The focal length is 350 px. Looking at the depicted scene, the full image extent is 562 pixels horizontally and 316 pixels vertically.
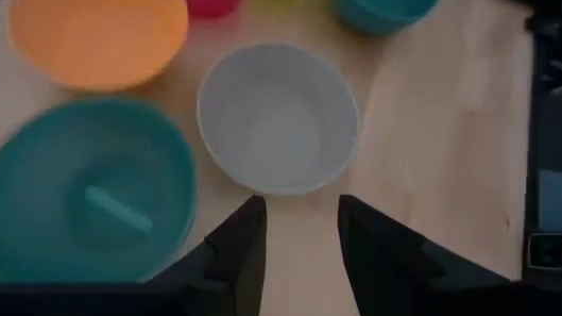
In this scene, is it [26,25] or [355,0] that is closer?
[26,25]

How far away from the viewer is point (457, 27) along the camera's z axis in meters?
0.541

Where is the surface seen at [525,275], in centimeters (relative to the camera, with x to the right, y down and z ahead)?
(30.4, 14.5, 43.2)

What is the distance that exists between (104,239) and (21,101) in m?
0.181

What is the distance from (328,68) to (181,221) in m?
0.227

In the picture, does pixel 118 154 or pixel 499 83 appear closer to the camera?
pixel 118 154

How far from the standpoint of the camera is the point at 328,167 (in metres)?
0.391

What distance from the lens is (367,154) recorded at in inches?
17.00

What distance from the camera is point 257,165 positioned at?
1.299 feet

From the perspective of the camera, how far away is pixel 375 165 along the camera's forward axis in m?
0.430

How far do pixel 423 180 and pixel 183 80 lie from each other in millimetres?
323

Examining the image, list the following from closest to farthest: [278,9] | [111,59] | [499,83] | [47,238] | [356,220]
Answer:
[356,220]
[47,238]
[111,59]
[278,9]
[499,83]

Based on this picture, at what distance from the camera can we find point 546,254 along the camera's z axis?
421mm

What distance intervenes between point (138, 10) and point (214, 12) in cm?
9.2

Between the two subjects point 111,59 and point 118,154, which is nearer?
point 118,154

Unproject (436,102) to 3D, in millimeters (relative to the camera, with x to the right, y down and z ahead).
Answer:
(217, -77, 482)

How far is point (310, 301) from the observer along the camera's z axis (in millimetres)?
367

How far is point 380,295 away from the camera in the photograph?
0.252 ft

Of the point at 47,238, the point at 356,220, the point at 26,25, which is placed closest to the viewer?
the point at 356,220

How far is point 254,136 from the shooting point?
0.405m

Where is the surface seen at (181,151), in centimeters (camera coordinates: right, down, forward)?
(-9.1, -0.6, 31.2)

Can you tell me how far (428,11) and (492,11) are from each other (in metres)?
0.210

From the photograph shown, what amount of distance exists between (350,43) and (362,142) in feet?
0.481
